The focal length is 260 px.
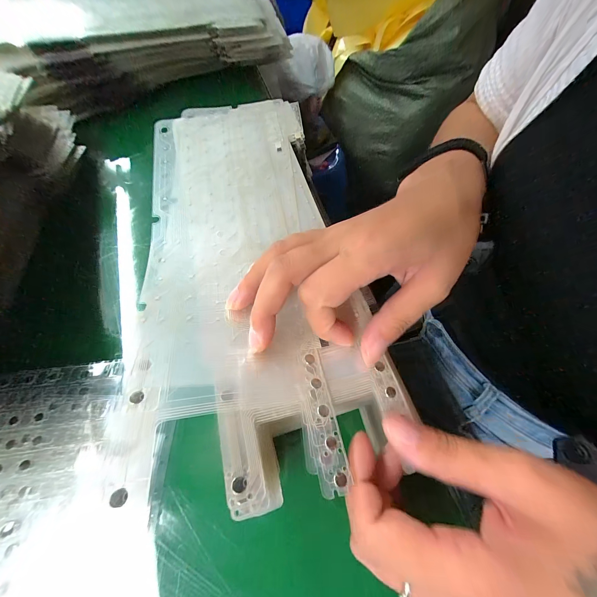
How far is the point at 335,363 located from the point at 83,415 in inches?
6.57

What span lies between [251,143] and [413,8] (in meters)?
0.75

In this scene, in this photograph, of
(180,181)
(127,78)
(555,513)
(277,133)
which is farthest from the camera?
(127,78)

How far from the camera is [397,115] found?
776 millimetres

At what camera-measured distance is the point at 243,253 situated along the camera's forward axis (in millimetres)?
189

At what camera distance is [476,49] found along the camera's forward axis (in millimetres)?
672

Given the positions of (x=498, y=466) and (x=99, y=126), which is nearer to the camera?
(x=498, y=466)

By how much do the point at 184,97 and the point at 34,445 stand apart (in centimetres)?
40.7

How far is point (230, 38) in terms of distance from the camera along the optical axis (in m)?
0.30

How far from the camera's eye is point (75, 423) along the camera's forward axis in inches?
6.63

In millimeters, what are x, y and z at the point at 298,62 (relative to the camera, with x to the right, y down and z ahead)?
(0, -491, 547)

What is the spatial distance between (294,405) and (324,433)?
18 mm

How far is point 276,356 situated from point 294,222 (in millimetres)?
108

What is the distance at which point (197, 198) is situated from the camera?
213 mm

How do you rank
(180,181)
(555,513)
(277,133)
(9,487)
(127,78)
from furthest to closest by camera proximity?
(127,78) → (277,133) → (180,181) → (9,487) → (555,513)

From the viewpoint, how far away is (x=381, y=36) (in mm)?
699

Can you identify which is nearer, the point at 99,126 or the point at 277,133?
the point at 277,133

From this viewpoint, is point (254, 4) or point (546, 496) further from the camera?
point (254, 4)

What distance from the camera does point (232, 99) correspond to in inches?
14.53

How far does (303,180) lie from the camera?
22.3cm

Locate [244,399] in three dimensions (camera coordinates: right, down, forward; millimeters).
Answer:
(-25, 48, 125)

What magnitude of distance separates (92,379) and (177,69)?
1.199ft

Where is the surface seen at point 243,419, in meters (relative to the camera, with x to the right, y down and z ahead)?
(-0.025, 0.055, 0.119)
